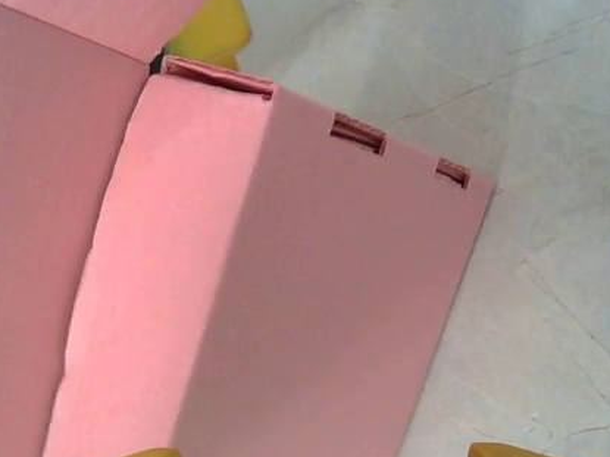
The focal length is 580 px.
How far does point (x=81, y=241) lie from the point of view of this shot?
12.9 centimeters

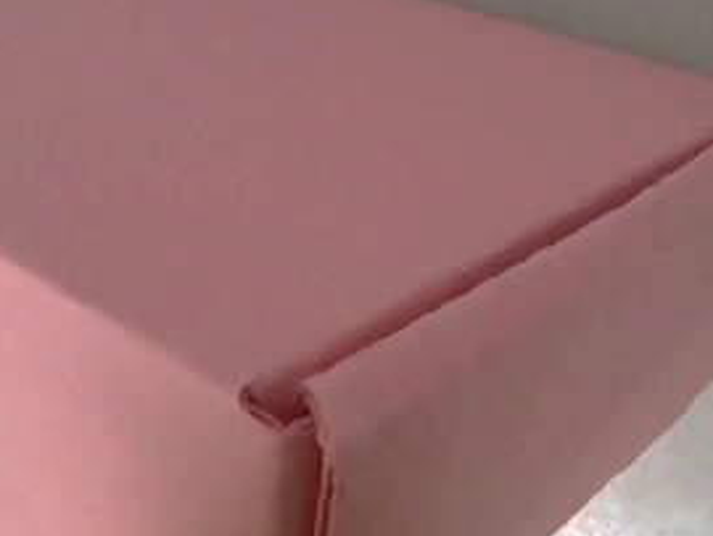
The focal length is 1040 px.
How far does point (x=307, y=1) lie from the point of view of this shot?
16.6 centimeters

